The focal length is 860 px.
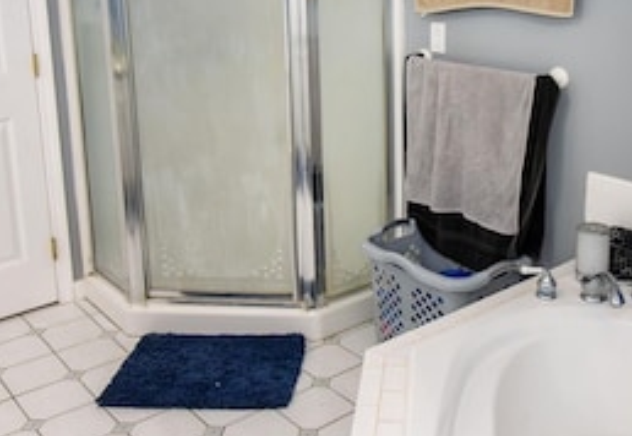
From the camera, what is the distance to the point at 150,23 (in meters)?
3.15

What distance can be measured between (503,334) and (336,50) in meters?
1.44

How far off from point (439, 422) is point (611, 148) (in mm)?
1138

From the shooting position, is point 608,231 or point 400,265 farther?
point 400,265

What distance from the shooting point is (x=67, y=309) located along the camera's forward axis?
3623mm

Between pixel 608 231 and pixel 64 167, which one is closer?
pixel 608 231

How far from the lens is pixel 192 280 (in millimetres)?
3378

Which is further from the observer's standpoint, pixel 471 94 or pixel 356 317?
pixel 356 317

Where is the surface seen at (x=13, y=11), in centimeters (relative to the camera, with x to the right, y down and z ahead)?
(-113, -77, 334)

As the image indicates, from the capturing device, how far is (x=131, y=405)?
283 centimetres

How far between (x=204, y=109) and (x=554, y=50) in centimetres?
131

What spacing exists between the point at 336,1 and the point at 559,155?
1.00 m

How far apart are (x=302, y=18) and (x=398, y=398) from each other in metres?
1.66

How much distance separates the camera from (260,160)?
320 cm

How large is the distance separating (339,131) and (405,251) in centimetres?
52

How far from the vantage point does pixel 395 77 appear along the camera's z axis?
3217mm

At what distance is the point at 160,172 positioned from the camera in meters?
3.29

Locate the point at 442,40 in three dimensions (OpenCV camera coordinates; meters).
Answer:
(0.44, -0.61, 2.94)

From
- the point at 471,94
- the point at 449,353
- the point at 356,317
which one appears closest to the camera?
the point at 449,353

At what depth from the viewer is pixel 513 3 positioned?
8.37ft

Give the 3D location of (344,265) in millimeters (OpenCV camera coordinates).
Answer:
(116, 187, 3343)

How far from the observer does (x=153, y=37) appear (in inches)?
124

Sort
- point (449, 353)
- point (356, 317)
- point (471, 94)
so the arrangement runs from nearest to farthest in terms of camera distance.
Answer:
point (449, 353)
point (471, 94)
point (356, 317)
